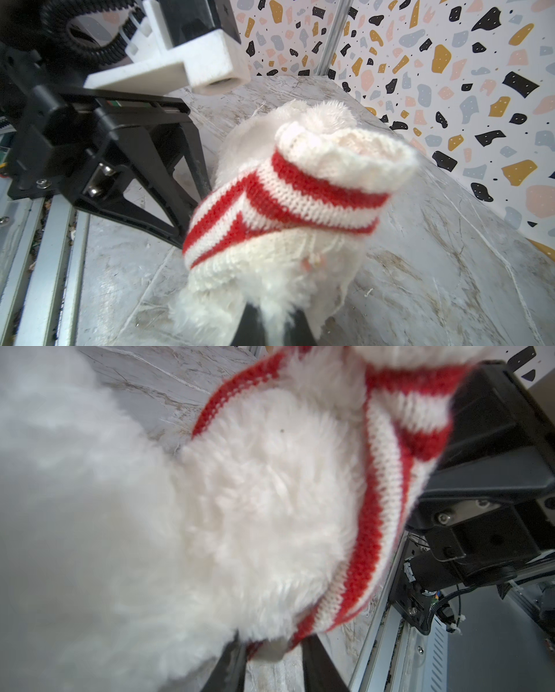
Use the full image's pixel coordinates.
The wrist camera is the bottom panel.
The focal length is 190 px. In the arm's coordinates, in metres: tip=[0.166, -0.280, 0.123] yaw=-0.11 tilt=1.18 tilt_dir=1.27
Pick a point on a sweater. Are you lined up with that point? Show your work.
Sweater: pixel (375, 525)
Going straight down, the gripper lands at: (272, 641)
Offset right in the picture ≈ 0.002 m
Offset up in the picture ≈ 0.017 m
Picture right, in the arm's axes = (cos(yaw), sin(yaw)) = (cos(-0.11), sin(-0.11)) = (0.994, -0.110)
Picture up, in the arm's axes = (-sin(yaw), cos(yaw)) = (0.110, 0.994)
Move = offset right × picture right + offset up × picture up = 0.002 × (0.994, -0.110) + 0.017 × (0.110, 0.994) = (0.004, 0.017) m
Goal = tip + move = (0.166, -0.280) + (0.004, 0.017) = (0.170, -0.263) m
Distance to move = √(0.004² + 0.017²) = 0.017 m
Lined up (within 0.02 m)? 0.017 < 0.02, so yes
